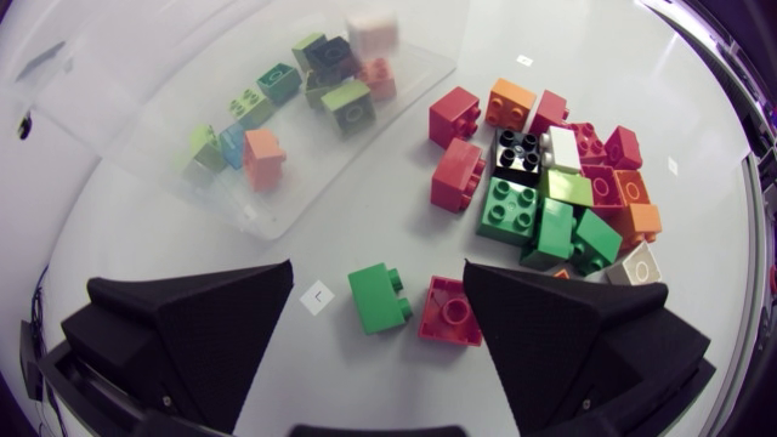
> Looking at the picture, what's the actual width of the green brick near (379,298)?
2.1 centimetres
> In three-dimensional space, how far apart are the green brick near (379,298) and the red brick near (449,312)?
3.8 centimetres
